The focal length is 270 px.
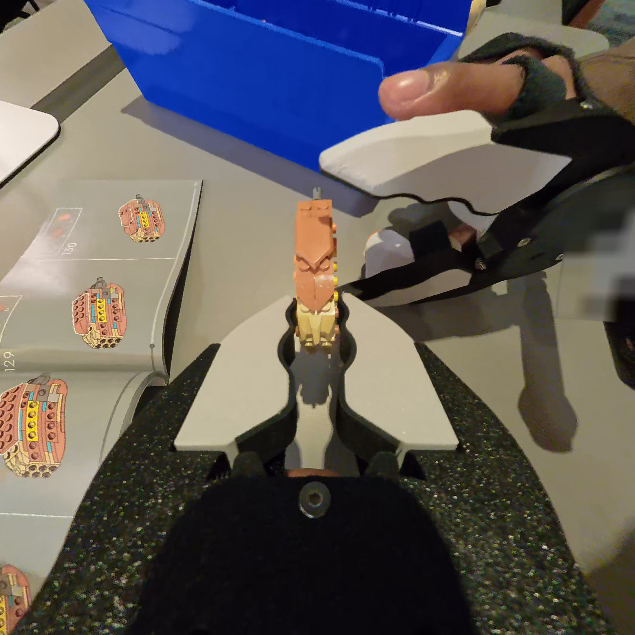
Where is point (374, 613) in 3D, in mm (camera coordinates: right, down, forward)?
(8, 42, 38)

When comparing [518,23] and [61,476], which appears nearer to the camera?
[61,476]

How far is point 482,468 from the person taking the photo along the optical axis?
5.8 centimetres

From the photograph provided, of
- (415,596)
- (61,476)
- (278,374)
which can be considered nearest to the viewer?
(415,596)

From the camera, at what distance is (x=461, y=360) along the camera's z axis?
19.3cm

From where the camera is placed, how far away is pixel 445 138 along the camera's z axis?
0.087 m

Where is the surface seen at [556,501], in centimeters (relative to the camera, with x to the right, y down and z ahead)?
(14.4, 11.1, 16.0)

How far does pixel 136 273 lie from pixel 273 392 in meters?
0.184

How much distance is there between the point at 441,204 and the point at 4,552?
36.8 cm

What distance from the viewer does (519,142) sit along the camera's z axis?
0.090m

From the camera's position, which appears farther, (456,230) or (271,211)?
(271,211)

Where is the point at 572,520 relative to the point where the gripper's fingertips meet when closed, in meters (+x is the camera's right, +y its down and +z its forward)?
(0.151, 0.129, 0.013)

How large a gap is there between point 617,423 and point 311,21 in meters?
0.496

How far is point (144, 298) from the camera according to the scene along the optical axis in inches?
7.39

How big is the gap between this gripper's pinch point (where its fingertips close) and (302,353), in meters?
0.061

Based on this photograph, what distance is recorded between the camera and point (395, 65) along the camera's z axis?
0.314 metres

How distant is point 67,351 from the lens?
0.173m

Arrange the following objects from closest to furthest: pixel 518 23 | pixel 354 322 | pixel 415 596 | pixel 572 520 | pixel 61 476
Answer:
1. pixel 415 596
2. pixel 354 322
3. pixel 61 476
4. pixel 572 520
5. pixel 518 23

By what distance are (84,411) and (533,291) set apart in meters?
0.317

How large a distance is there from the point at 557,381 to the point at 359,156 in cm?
20.9

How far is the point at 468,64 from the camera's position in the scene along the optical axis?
0.094 m

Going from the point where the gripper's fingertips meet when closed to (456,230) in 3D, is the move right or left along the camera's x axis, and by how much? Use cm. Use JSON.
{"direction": "right", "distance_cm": 9.2}

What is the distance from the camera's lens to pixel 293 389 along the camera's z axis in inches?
3.03

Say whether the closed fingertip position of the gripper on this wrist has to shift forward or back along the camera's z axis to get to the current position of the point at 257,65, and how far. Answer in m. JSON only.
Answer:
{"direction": "forward", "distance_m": 0.051}

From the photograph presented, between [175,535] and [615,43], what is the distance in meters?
3.698

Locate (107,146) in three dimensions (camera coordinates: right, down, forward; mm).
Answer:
(-213, -174, 271)

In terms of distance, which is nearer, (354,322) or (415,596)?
(415,596)
